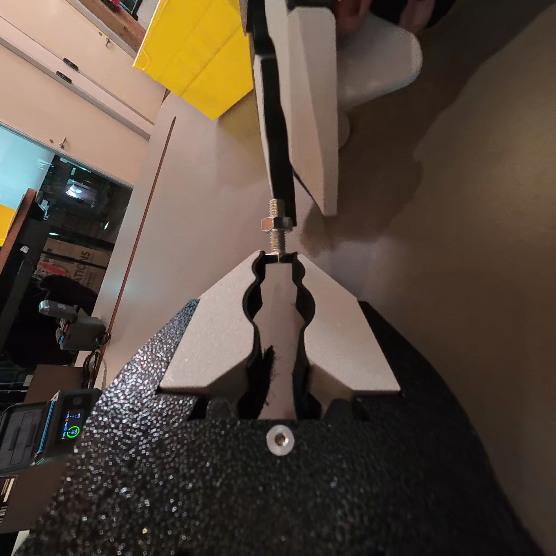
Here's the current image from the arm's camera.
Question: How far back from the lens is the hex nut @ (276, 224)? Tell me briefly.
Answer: The hex nut @ (276, 224) has a depth from the camera of 13.4cm.

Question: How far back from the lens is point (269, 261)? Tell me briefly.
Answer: Point (269, 261) has a depth from the camera of 13.6cm.

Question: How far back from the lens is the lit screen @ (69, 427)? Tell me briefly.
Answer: The lit screen @ (69, 427) has a depth from the camera of 29.4cm.

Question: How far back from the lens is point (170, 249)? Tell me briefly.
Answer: Point (170, 249) has a depth from the camera of 32.4cm.

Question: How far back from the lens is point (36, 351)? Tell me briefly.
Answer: Point (36, 351) has a depth from the camera of 139.7cm.

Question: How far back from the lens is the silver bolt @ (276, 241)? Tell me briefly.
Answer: The silver bolt @ (276, 241) has a depth from the camera of 13.4cm.

